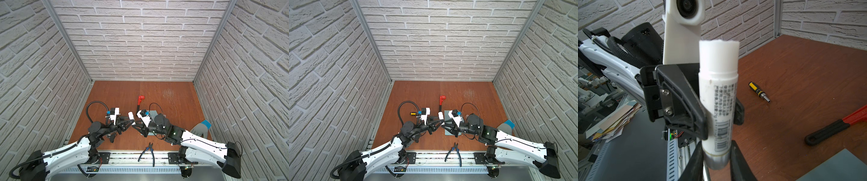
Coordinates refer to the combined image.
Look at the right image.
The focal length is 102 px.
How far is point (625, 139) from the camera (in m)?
0.506
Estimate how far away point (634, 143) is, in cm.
47.0
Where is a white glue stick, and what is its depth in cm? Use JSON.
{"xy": [718, 93], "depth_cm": 5.8}
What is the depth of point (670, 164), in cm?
34.7
